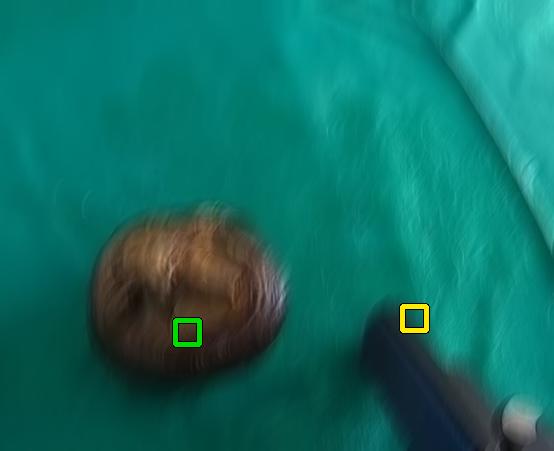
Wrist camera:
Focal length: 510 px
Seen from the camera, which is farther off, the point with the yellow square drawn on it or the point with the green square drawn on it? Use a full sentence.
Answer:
Measured from the camera, the farther of the point with the yellow square drawn on it and the point with the green square drawn on it is the point with the yellow square drawn on it.
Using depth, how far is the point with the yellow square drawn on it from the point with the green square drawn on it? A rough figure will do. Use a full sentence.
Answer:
A string stretched from the point with the yellow square drawn on it to the point with the green square drawn on it would measure 6 centimetres.
